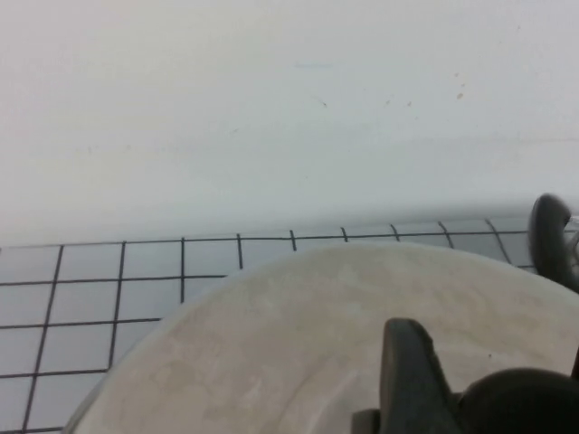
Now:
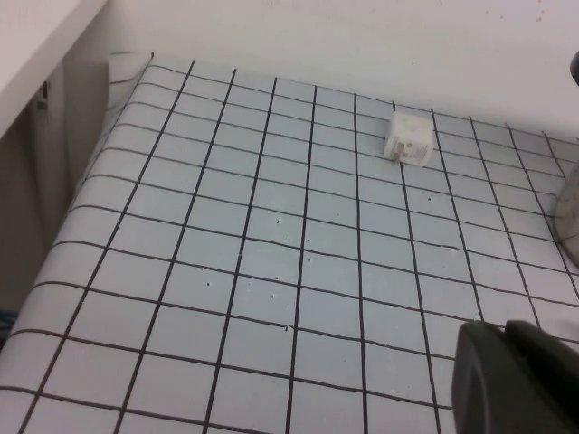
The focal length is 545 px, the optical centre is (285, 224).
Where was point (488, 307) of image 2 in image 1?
out of view
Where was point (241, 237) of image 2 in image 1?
out of view
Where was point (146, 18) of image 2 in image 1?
out of view
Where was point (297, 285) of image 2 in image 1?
out of view
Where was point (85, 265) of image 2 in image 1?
out of view
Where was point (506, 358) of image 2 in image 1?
on the gripper
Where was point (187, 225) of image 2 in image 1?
out of view
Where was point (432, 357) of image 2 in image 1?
out of view
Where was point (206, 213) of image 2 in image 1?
out of view
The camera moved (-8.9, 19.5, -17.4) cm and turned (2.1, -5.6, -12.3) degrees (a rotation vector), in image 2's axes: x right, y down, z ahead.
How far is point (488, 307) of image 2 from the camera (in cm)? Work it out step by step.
Same point in image 1: out of view, so can't triangulate
Estimated depth ≈ 42.8 cm
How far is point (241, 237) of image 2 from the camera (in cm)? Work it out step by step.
Same point in image 1: out of view, so can't triangulate
Estimated depth ≈ 42.9 cm
